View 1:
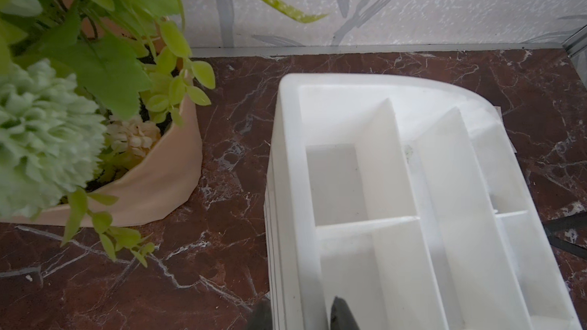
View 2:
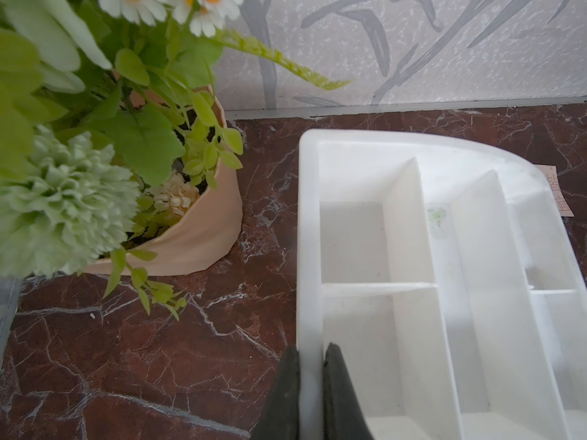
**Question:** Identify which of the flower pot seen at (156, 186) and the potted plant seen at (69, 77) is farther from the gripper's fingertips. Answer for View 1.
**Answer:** flower pot

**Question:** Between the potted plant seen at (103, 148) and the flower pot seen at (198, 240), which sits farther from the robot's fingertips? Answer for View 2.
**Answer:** flower pot

